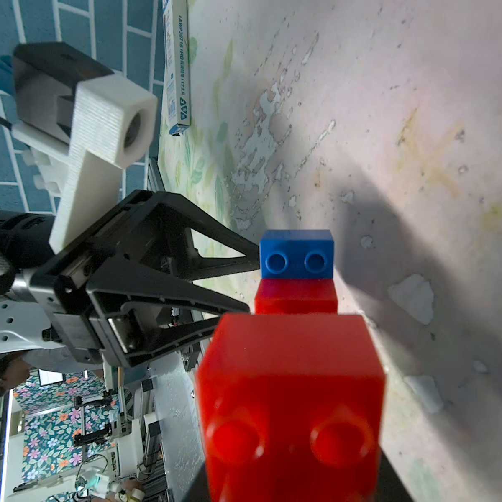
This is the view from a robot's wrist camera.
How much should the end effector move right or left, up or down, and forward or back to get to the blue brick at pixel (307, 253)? 8 millimetres to the right, 38 millimetres up and 40 millimetres forward, gripper frame.
